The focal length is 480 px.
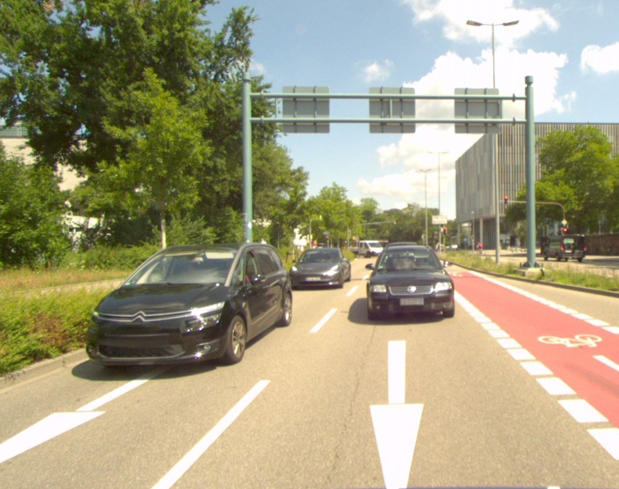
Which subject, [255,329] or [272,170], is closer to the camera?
[255,329]

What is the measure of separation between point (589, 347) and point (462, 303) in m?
5.54

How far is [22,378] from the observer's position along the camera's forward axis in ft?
22.0

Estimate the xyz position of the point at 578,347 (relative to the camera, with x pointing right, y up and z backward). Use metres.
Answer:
(4.05, -1.53, -6.49)

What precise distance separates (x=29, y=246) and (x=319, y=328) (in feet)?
47.0

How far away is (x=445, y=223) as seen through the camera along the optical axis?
54.0 meters

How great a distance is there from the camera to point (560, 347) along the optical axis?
6.56 m

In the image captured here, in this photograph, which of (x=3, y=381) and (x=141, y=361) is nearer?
(x=141, y=361)

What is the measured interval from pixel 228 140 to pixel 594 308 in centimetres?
2368

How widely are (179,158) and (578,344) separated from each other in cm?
909

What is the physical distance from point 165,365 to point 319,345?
2790 millimetres

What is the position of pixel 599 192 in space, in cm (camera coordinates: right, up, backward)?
(3285, 587, -4858)

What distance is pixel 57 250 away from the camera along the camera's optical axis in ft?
68.2

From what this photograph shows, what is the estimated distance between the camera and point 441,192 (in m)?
54.4

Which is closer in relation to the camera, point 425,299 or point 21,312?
point 21,312

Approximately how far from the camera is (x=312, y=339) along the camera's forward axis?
8559 millimetres

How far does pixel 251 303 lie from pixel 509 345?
4.00 meters

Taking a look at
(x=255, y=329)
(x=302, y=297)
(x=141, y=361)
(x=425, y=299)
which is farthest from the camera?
(x=302, y=297)

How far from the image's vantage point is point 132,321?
20.7 ft

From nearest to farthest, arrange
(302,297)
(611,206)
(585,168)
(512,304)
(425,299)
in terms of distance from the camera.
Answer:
(425,299) < (512,304) < (302,297) < (585,168) < (611,206)

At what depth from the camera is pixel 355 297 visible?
14.6 metres

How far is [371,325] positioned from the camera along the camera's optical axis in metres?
9.30

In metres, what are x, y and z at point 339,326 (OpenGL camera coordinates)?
(0.70, -1.66, -9.59)
